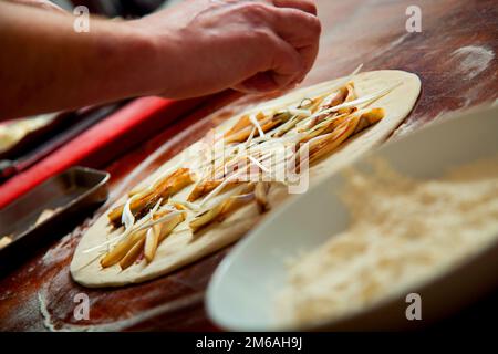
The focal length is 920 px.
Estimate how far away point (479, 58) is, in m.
0.78
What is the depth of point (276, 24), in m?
0.73
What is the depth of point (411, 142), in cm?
58.0
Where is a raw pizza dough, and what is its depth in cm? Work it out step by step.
Position in the image: (244, 216)
Endpoints: (81, 282), (419, 83)
Apparent span = √((419 − 81)² + (282 − 83)²) = 392 px
Actual span ≈ 31.0 cm
Depth = focal length × actual span ÷ apparent span = 920 × 31.0 ÷ 392 = 72.8 cm
